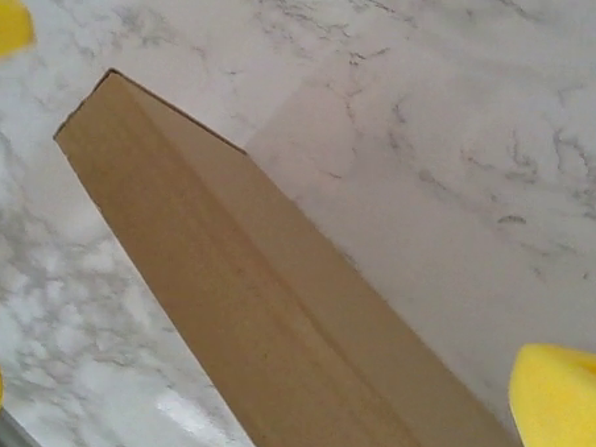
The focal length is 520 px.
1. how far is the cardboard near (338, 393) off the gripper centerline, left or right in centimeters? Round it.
3 centimetres to the right
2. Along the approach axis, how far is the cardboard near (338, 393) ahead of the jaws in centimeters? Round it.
6 centimetres
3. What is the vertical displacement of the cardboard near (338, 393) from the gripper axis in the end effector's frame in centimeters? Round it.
7 centimetres down
